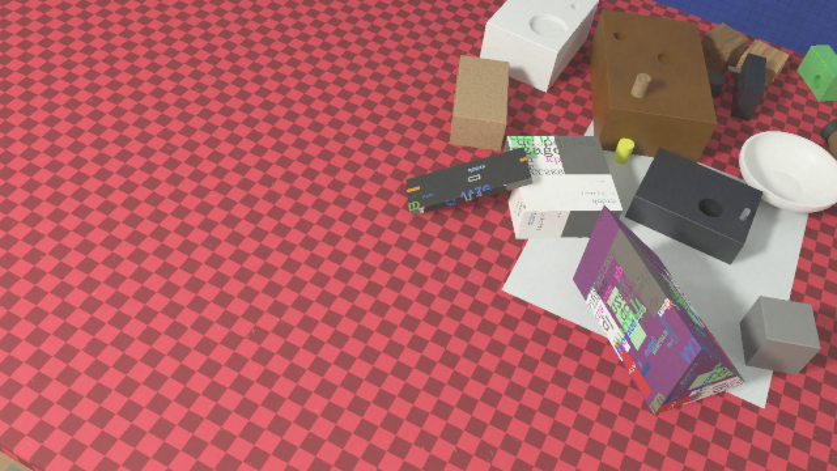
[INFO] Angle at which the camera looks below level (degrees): 50 degrees
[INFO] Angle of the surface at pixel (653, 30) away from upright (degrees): 90 degrees
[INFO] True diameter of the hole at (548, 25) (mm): 47 mm
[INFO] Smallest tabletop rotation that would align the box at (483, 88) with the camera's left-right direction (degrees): 84 degrees
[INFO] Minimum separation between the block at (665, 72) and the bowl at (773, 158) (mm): 39 mm
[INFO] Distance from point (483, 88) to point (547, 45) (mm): 103 mm
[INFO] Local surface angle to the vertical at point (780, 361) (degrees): 0 degrees
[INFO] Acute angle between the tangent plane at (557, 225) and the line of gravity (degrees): 0 degrees
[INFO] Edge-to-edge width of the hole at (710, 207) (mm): 26 mm
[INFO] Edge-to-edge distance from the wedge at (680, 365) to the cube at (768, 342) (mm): 10 mm
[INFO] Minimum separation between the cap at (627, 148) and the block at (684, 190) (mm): 26 mm
